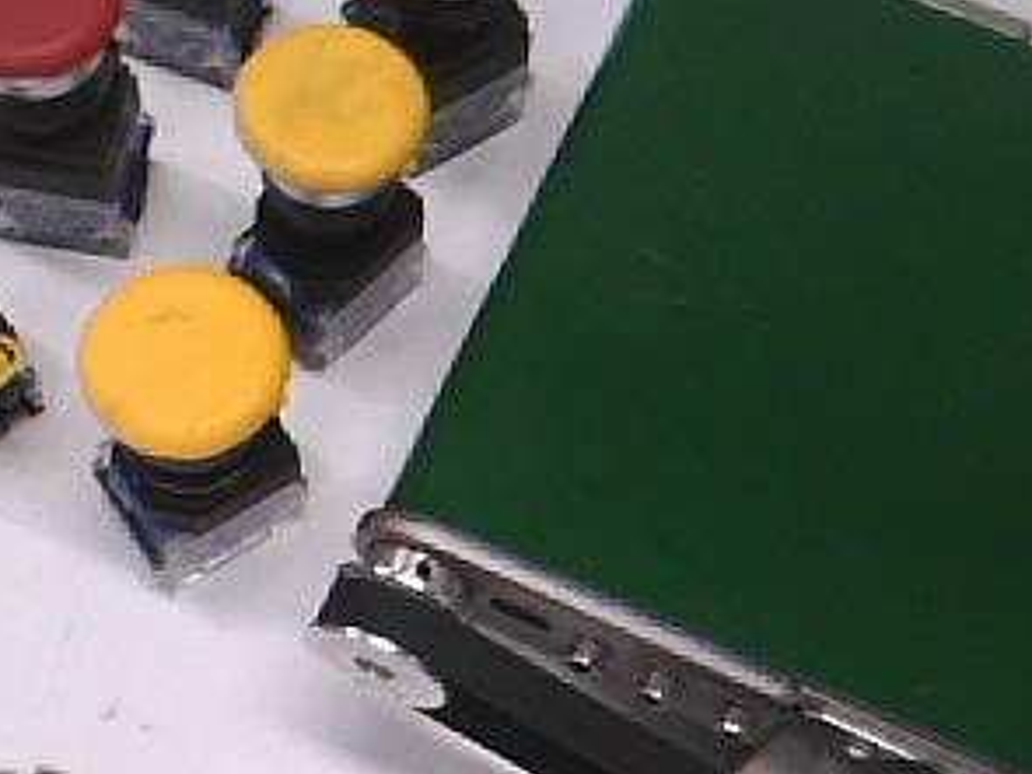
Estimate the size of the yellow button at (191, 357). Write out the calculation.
Real size ≈ 3.7 cm
Edge pixels: (92, 408), (277, 315)
Size in pixels = √((277 − 92)² + (408 − 315)²) = 207 px
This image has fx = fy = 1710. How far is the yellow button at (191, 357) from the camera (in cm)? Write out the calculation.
Distance from the camera = focal length × real size ÷ size in pixels = 1710 × 3.7 ÷ 207 = 30.6 cm
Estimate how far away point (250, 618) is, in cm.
36.6
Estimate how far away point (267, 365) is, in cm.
30.7
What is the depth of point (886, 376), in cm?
32.1
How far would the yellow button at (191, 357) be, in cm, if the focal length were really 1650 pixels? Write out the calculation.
Distance from the camera = focal length × real size ÷ size in pixels = 1650 × 3.7 ÷ 207 = 29.5 cm
